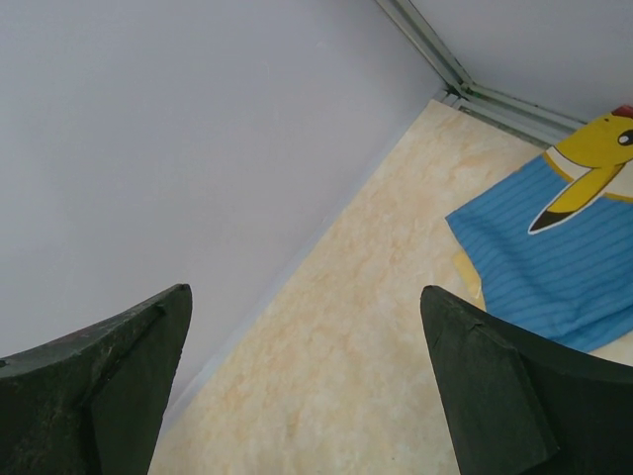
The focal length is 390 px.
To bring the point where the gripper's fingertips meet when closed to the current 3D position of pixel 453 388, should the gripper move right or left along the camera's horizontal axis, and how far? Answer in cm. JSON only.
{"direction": "right", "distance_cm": 4.5}

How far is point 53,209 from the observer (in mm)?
583

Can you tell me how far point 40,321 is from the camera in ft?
2.231

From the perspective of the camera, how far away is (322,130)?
661 mm

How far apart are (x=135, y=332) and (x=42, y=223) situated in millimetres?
614

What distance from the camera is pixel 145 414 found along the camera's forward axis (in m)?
0.109

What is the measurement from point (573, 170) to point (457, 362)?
0.404 m

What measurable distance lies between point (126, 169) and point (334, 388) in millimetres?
459

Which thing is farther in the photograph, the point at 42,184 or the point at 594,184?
the point at 42,184

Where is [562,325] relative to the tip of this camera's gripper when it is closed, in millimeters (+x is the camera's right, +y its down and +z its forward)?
(244, 62, 226)

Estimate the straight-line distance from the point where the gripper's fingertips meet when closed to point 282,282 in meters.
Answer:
0.652

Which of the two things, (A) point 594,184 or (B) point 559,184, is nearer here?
(A) point 594,184

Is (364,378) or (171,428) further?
(171,428)

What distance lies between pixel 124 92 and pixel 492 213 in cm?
51.4

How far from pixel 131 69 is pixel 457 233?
48.4 centimetres

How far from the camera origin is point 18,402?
6.1 centimetres

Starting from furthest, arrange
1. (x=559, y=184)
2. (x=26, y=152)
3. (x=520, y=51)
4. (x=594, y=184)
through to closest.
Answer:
(x=26, y=152), (x=520, y=51), (x=559, y=184), (x=594, y=184)

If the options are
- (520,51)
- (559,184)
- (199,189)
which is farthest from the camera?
(199,189)

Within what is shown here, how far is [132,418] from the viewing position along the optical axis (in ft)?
0.328

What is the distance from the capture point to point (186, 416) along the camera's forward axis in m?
0.874

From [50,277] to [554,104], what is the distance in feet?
2.674

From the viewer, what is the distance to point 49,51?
0.477 meters

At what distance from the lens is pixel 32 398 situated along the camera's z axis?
0.211ft

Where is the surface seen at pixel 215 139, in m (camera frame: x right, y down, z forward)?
(-0.159, -0.160, 0.608)

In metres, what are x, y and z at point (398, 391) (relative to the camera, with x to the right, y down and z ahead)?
(0.106, 0.196, 0.503)

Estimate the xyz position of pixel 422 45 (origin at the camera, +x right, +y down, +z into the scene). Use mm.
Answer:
(171, -315, 618)

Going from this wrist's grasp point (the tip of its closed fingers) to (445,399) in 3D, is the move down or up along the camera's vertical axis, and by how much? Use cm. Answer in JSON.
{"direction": "down", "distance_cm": 3.1}
